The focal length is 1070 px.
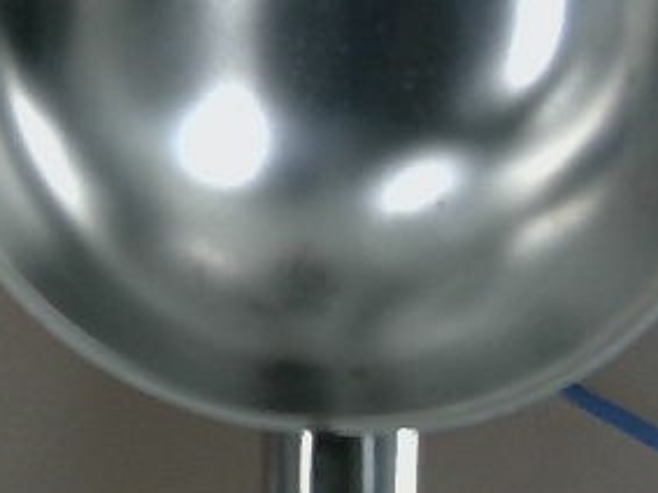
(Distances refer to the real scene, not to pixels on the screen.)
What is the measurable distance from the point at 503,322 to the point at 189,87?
47 millimetres

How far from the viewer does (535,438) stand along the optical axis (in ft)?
1.612

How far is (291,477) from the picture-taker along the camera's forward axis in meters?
0.114

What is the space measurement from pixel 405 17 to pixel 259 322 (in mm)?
41

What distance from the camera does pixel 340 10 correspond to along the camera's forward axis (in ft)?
0.423

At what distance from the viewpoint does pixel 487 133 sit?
133mm

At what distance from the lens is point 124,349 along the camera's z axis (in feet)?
0.402

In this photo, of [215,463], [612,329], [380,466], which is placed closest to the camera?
[380,466]

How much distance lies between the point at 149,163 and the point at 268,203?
15 millimetres

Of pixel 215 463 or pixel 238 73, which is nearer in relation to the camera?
pixel 238 73

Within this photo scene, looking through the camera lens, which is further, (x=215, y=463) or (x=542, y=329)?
(x=215, y=463)

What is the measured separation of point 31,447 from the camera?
0.448m

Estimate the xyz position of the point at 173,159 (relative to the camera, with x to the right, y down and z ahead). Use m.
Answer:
(-0.019, -0.010, 0.128)

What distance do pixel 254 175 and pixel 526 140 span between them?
0.111 ft

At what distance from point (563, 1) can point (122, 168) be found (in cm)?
5.8

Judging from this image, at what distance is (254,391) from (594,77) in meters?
0.058

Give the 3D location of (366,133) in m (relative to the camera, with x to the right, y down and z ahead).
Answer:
(0.004, -0.014, 0.129)

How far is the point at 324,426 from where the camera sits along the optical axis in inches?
4.40

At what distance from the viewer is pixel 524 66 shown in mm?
135

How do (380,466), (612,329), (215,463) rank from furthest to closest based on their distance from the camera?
1. (215,463)
2. (612,329)
3. (380,466)

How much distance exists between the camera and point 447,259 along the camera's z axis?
130mm

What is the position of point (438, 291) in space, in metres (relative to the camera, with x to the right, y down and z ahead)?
(0.013, 0.005, 0.130)
